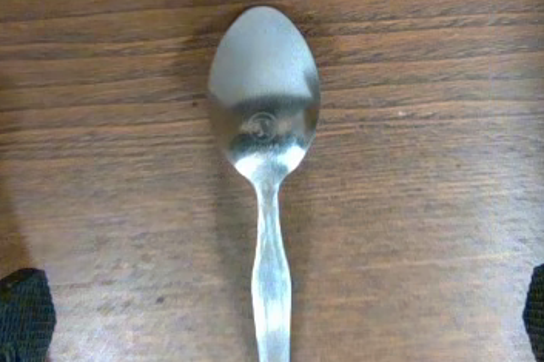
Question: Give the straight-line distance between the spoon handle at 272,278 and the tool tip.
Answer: Roughly 5.2 cm

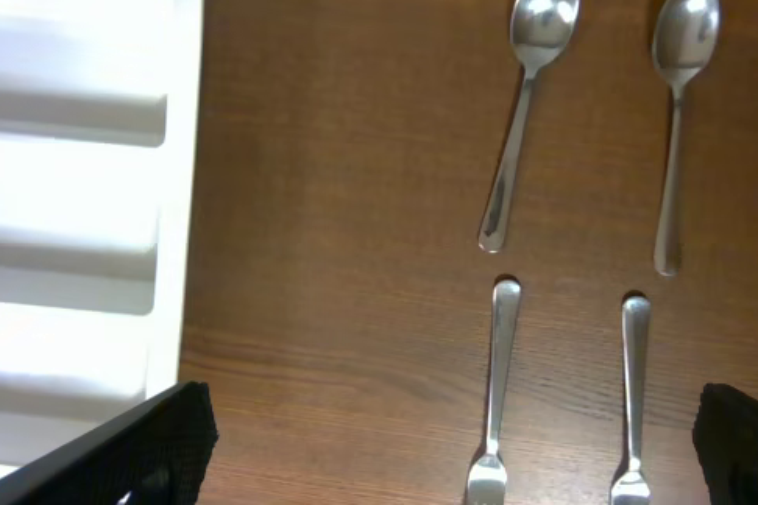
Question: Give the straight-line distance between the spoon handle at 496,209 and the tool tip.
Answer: Roughly 26.0 cm

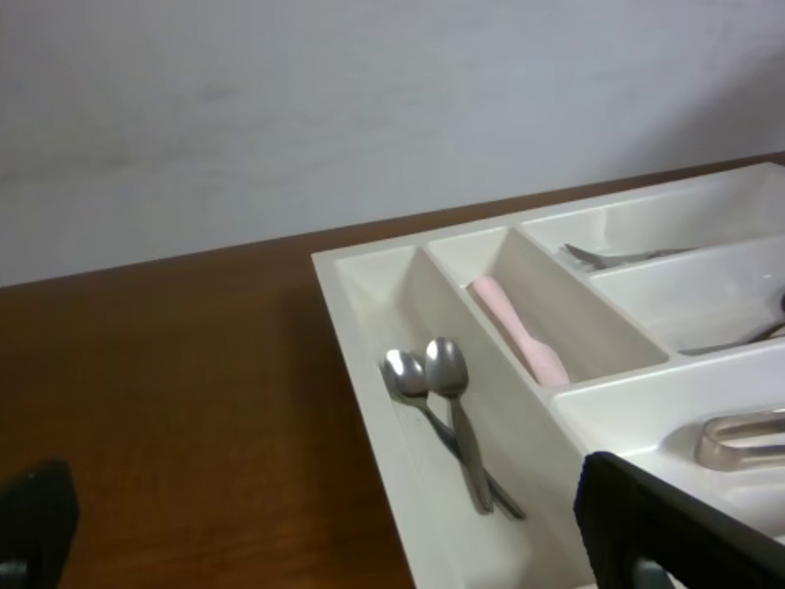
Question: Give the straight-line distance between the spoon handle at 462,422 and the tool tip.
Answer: Roughly 25.0 cm

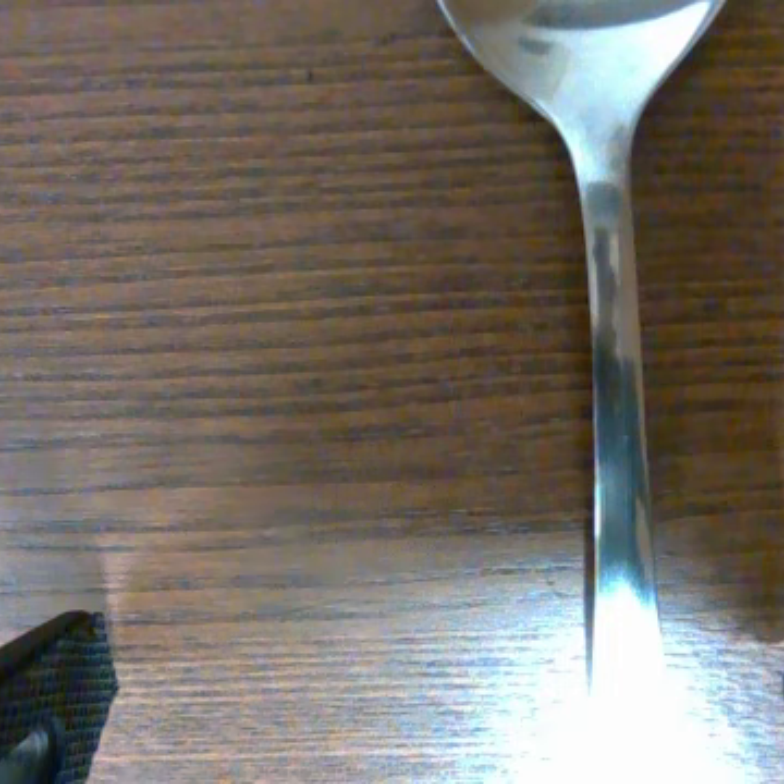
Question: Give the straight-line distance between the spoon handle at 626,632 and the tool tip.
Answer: Roughly 2.7 cm

